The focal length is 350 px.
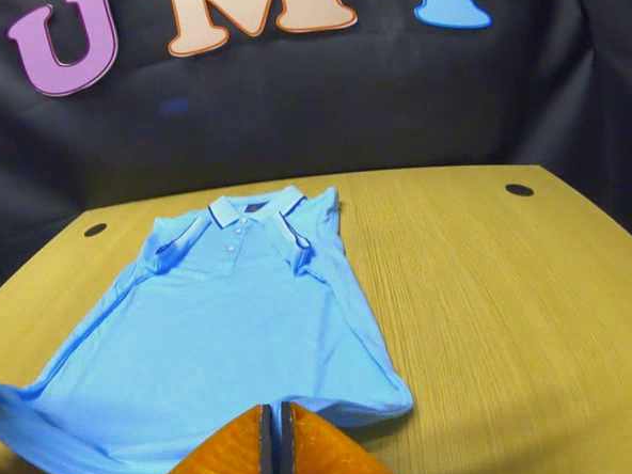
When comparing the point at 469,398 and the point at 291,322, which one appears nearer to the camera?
the point at 469,398

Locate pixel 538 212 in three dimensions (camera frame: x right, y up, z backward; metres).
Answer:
(0.381, 0.055, -0.490)

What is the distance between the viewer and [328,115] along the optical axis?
24.91 inches

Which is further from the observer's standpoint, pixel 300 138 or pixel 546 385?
pixel 300 138

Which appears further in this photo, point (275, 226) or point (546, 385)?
point (275, 226)

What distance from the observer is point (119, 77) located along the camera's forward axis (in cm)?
52.5

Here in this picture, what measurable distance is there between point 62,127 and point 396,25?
2.353 ft

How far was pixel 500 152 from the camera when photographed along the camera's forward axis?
691 mm

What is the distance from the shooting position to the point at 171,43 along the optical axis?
51.0 centimetres

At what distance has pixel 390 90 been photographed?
0.603 metres

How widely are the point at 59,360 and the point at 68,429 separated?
114mm

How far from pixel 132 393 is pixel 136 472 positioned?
0.105 meters

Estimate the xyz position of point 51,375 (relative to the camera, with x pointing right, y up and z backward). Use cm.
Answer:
(-29.9, -17.5, -27.1)

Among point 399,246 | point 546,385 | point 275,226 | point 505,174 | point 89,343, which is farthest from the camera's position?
point 505,174

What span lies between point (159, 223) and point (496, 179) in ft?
2.170

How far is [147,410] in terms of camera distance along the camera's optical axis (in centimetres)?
25.0

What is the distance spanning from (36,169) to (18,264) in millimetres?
335

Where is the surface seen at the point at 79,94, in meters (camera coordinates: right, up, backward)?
(-0.462, 0.347, -0.512)

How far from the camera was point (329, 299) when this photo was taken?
371 millimetres

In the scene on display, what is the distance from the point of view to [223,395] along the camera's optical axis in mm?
268

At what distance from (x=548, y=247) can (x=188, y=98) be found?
68.4cm

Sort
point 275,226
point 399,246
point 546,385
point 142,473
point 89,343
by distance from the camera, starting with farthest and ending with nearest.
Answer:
point 275,226 → point 399,246 → point 89,343 → point 546,385 → point 142,473

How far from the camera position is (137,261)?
1.483 ft
